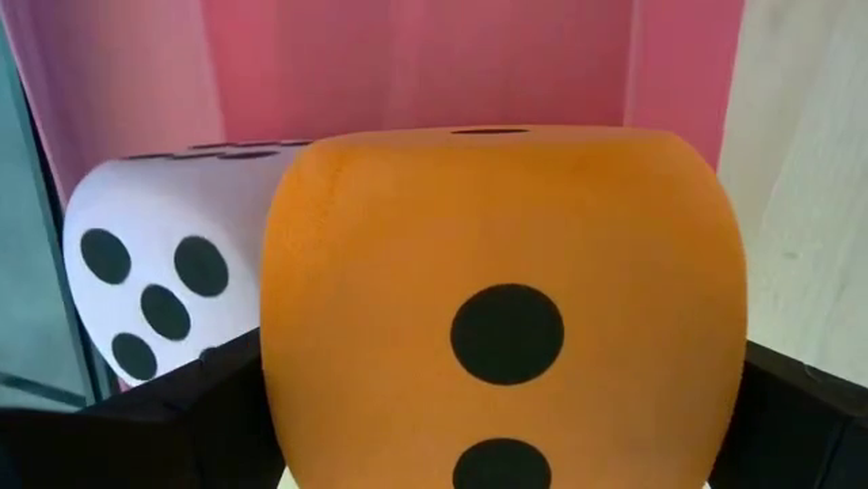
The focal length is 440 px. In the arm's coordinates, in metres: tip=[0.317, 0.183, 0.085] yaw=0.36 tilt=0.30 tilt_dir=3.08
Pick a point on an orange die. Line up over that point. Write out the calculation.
Orange die: at (502, 272)
Going straight down, the gripper lands at: (478, 325)
Gap right in the picture ≈ 0.011 m
Gap up in the picture ≈ 0.026 m
Picture right, in the arm's axes = (cos(yaw), sin(yaw)) = (cos(0.36), sin(0.36)) = (0.936, 0.352)
Picture up, in the arm's axes = (-sin(yaw), cos(yaw)) = (-0.352, 0.936)
Move = gap right * picture right + gap up * picture up = 0.011 * (0.936, 0.352) + 0.026 * (-0.352, 0.936) = (0.001, 0.028) m
New position = tip + move = (0.317, 0.183) + (0.001, 0.028) = (0.318, 0.211) m
Length of the move = sqrt(0.001^2 + 0.028^2) = 0.028 m
Lined up before moving (within 0.02 m)? 0.028 >= 0.02, so no
